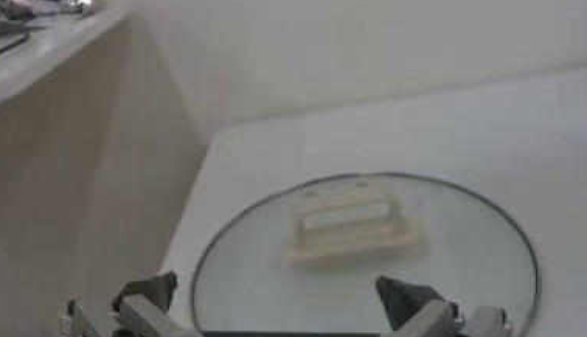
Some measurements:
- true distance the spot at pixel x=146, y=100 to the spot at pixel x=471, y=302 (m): 0.54
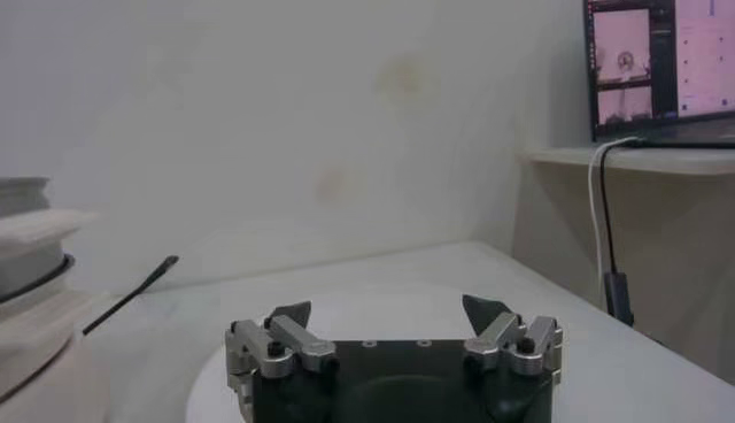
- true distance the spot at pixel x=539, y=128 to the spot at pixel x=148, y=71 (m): 0.71
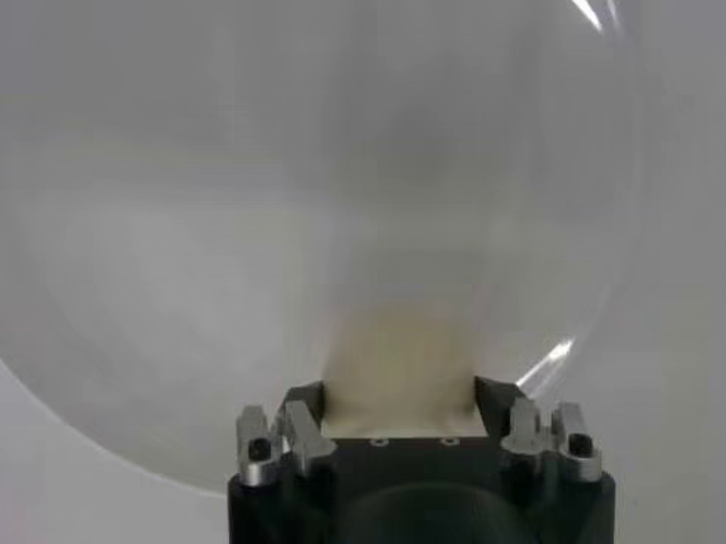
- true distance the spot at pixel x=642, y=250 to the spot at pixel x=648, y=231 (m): 0.01
